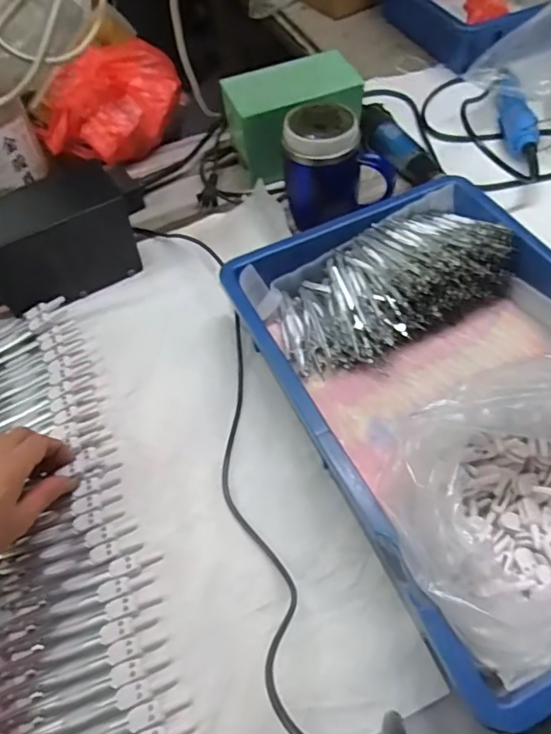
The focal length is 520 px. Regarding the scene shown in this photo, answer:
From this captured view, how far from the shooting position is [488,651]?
1.068ft

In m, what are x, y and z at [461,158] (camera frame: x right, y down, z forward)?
(0.264, -0.296, 0.737)

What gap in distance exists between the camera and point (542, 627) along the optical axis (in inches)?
12.52

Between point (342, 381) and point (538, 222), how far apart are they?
0.319 meters

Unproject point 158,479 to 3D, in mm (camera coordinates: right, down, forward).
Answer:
(-106, 102, 478)

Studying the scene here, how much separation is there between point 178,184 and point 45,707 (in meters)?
0.614

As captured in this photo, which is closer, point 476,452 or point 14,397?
point 476,452

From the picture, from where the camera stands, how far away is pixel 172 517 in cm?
45.6

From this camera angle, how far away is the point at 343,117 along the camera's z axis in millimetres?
561

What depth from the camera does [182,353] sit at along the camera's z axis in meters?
0.565

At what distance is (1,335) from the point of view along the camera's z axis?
0.582 metres

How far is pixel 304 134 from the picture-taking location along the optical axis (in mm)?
561

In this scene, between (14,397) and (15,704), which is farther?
(14,397)

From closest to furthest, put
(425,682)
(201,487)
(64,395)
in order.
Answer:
(425,682)
(201,487)
(64,395)

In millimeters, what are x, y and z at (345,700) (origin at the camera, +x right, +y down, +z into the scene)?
(48, 230, 355)

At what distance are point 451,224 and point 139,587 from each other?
45.1 cm

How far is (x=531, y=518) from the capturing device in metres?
0.402

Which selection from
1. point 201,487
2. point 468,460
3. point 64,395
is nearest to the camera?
point 468,460

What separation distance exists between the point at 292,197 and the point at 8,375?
14.67 inches

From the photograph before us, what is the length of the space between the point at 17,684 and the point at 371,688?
0.262 meters

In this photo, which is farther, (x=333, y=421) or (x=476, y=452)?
(x=333, y=421)

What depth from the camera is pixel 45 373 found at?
54.7 cm

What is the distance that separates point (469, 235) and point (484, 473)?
237mm
